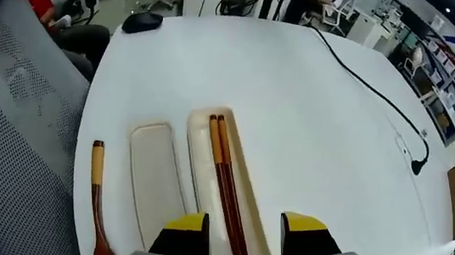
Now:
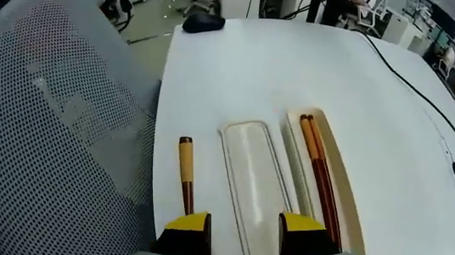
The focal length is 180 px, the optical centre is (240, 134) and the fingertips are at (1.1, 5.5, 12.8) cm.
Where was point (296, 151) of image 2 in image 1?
[192, 154]
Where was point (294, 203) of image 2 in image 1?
[192, 207]
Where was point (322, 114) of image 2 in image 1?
[231, 114]
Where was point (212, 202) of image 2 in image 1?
[117, 203]
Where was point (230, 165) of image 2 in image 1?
[134, 167]
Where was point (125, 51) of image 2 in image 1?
[56, 55]
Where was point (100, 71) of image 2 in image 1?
[32, 77]
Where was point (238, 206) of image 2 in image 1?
[138, 207]
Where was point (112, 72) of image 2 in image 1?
[43, 77]
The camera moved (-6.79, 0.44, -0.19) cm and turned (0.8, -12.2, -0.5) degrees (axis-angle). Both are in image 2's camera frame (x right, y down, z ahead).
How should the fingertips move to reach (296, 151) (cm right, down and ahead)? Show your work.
Same point in image 1: (192, 154)
Lens distortion: small
Without the rotation = (192, 154) rotated by (-0.8, 12.2, 0.5) degrees = (231, 156)
Parallax in x = 231 - 296 = -65 px
Pixels from centre = 231 - 240 = -9 px
Depth = (focal length × move right - pixels from centre × move ahead) / parallax = (180 × (-6.79) - (-9) × (-0.19)) / (-65) = (-1222.2 - 1.71) / (-65) = -1223.91 / (-65) = 18.8 cm
Right of the camera ≈ 6.0 cm
Down from the camera ≈ 1.8 cm
From the fingertips = (right, down, depth) - fingertips = (6.0, 1.8, 18.8) - (1.1, 5.5, 12.8) = (4.9, -3.7, 6.0) cm
If I closed now, would that point be between the fingertips? no
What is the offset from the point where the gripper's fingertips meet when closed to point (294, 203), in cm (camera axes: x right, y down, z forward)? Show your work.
Same point in image 1: (192, 207)
Lens distortion: too large to triangulate
Estimated depth ≈ 17.1 cm
Right of the camera ≈ 5.6 cm
Down from the camera ≈ 7.2 cm
From the fingertips = (right, down, depth) - fingertips = (5.6, 7.2, 17.1) - (1.1, 5.5, 12.8) = (4.5, 1.7, 4.3) cm
If I closed now, would that point be between the fingertips? no
